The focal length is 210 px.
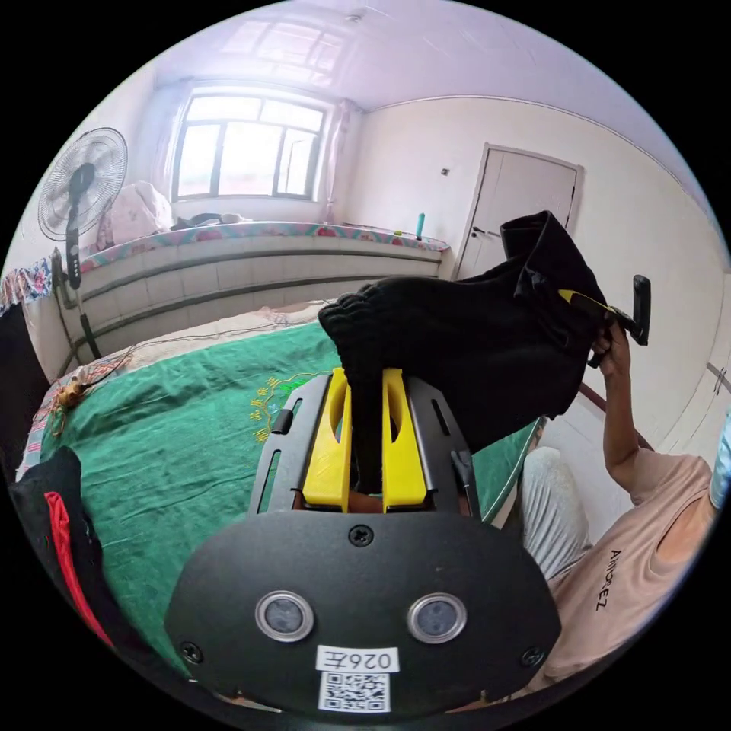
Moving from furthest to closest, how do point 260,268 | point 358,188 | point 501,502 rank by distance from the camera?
point 358,188 > point 260,268 > point 501,502

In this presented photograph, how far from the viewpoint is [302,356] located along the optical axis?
2.089 ft

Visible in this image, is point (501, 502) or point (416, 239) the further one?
point (416, 239)

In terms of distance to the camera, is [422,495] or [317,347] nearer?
[422,495]

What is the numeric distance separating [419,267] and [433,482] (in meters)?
2.73

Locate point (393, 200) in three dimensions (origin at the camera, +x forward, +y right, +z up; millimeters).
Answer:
(2623, 374, 2600)

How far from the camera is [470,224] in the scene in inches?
81.25

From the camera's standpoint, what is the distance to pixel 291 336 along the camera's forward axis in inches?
27.37

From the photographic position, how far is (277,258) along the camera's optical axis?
1.31 m

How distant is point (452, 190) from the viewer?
2.02 m

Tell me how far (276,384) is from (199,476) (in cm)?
29.5

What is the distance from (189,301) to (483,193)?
10.139 ft

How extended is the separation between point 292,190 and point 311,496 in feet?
13.87

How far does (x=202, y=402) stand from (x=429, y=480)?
57.4 centimetres

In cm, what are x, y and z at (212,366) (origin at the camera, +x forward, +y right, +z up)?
(51.3, -44.1, 1.6)

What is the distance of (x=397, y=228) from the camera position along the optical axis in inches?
109.52

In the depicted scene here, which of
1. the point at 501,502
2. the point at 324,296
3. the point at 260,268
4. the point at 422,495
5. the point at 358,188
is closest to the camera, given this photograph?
the point at 422,495

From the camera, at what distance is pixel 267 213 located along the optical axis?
8.522ft

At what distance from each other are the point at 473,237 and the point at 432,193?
870 mm

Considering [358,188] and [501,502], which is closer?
[501,502]

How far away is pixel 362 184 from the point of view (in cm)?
282.0

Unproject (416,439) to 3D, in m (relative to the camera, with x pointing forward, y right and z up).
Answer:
(0.081, 0.019, -0.027)

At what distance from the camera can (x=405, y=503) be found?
6.2 centimetres
